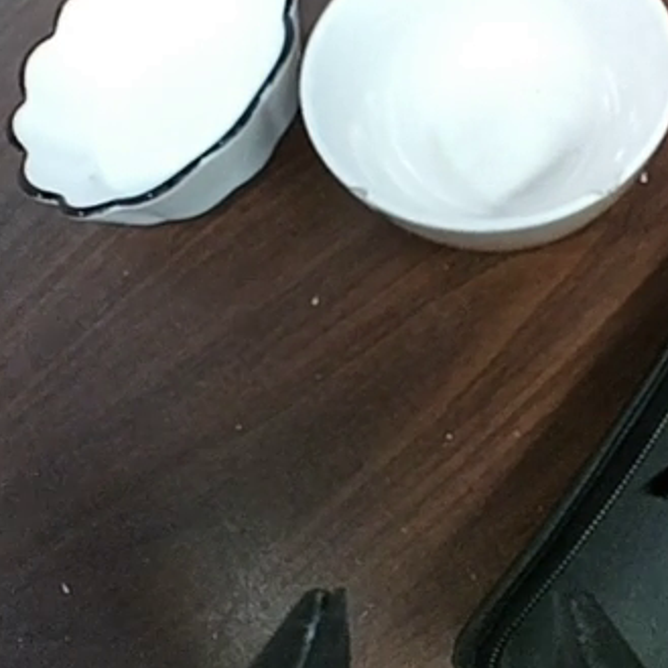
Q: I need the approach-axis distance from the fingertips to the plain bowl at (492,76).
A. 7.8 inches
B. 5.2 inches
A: A. 7.8 inches
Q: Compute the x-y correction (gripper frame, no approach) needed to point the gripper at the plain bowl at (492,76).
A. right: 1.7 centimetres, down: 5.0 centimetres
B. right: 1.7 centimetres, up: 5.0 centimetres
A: B. right: 1.7 centimetres, up: 5.0 centimetres
